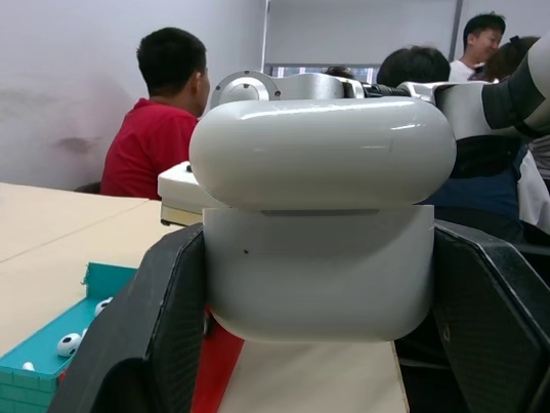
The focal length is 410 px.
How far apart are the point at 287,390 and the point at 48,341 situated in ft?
0.584

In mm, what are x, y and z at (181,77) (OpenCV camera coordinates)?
(-259, -356, 1110)

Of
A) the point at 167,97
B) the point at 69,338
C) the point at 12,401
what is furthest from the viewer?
the point at 167,97

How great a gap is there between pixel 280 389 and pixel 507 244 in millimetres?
227

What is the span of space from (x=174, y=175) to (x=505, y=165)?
275 mm

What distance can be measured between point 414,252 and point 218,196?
0.138 feet

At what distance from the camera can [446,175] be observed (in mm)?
78

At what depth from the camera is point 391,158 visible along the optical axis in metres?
0.073

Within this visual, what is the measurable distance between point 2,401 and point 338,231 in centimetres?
22.2

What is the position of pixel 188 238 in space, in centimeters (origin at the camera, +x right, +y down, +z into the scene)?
(-1.9, 0.7, 8.7)

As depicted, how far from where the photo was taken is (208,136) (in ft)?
0.250

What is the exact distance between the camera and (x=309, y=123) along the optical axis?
0.242ft

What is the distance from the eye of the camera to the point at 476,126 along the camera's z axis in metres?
0.322

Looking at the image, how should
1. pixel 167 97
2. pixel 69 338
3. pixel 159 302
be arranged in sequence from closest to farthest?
pixel 159 302 < pixel 69 338 < pixel 167 97

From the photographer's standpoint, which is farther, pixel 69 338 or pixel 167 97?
pixel 167 97

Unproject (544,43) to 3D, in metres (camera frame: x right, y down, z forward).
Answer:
(0.192, -0.117, 0.288)

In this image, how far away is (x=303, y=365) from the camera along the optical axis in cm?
29.6

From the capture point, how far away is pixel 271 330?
0.281ft

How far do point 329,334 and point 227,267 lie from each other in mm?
26

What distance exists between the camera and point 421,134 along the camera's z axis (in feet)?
0.239

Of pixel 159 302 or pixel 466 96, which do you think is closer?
pixel 159 302

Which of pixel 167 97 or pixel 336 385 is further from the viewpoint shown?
pixel 167 97

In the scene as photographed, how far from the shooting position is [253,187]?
7.7 centimetres
